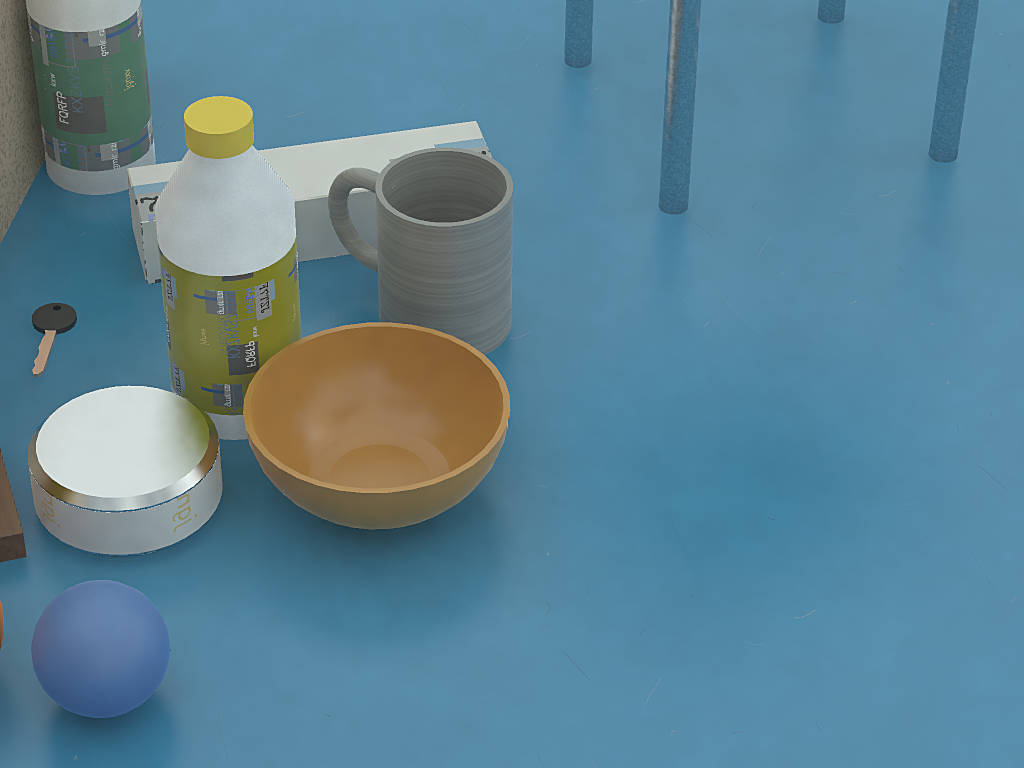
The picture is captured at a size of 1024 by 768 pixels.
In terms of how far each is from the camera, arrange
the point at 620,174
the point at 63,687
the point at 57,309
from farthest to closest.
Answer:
the point at 620,174, the point at 57,309, the point at 63,687

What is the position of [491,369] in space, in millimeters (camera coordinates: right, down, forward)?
(-9, -7, 1194)

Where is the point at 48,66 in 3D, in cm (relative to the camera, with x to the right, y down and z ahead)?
(-23.6, -16.2, 133.5)

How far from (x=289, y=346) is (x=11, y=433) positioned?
0.140 metres

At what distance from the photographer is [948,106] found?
4.551 ft

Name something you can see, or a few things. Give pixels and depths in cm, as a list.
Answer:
- mug (435, 257): 123.3 cm
- ball (100, 649): 105.3 cm

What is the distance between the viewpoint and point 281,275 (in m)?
1.182

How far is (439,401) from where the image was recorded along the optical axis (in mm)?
1222

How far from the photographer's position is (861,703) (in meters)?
1.100

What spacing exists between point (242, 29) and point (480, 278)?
1.093 ft

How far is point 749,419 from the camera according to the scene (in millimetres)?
1242

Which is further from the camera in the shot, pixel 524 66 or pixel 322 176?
pixel 524 66

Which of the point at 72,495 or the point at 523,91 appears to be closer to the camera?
the point at 72,495

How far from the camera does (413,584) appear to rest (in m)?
1.153

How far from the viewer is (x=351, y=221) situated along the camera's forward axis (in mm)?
1302

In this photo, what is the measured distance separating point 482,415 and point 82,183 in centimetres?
29.8

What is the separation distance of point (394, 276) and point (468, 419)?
87 mm

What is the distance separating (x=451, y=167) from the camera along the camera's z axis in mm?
1275
